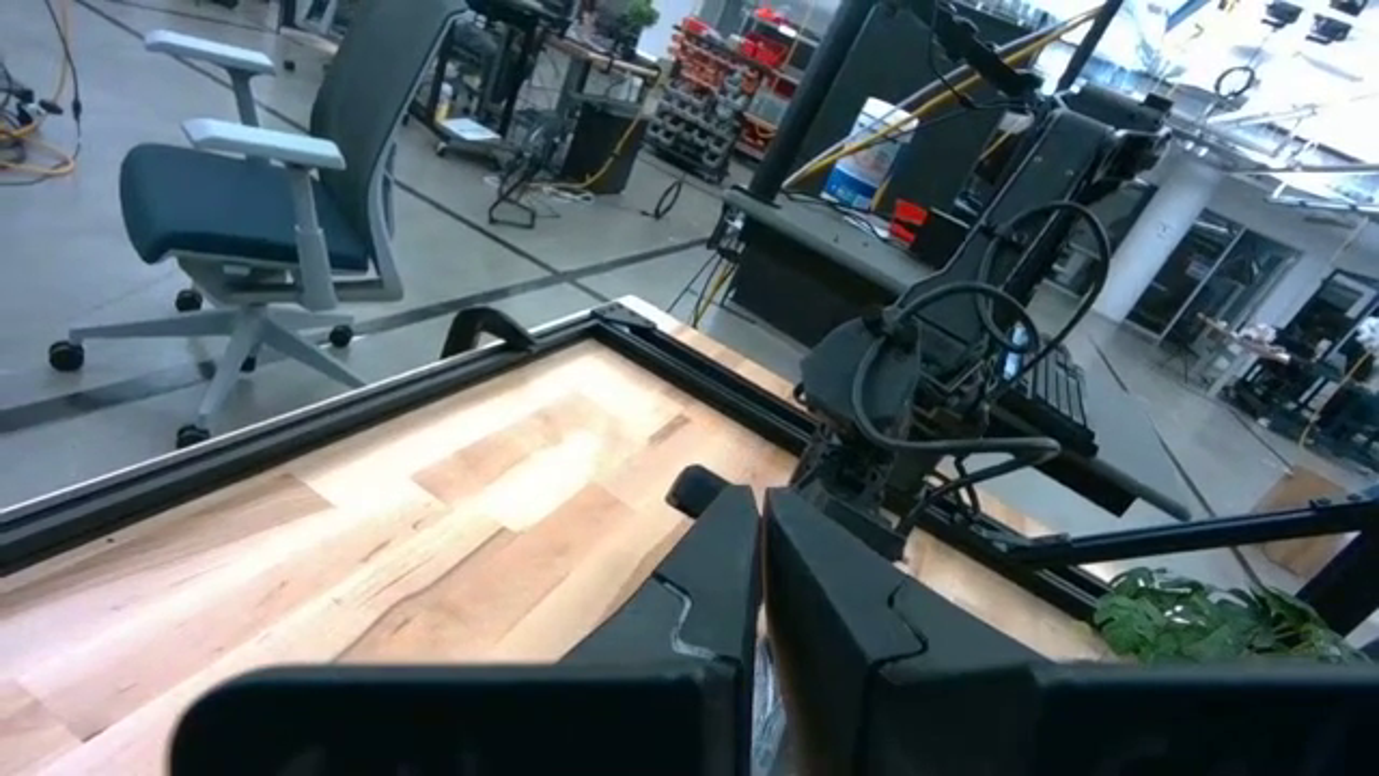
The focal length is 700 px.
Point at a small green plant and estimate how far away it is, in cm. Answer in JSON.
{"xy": [1171, 617], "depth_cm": 56.1}
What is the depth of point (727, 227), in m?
1.130
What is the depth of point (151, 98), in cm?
304.2
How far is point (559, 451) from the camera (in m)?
0.568
